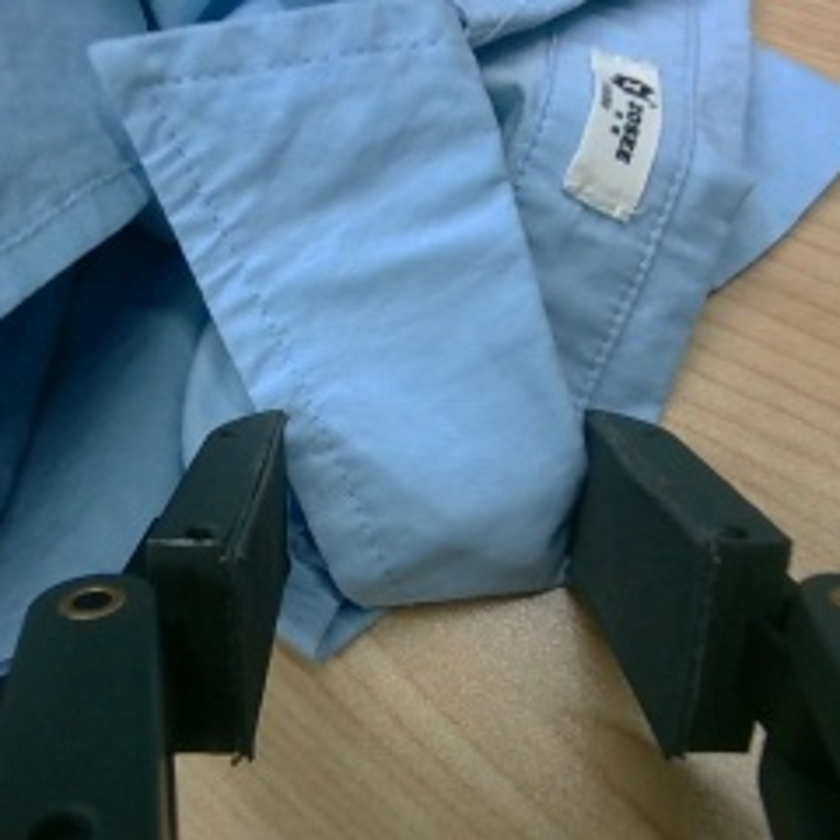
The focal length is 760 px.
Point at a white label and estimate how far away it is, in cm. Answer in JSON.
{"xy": [610, 159], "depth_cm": 12.6}
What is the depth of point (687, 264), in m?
0.122
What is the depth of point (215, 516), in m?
0.072
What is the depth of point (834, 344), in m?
0.120
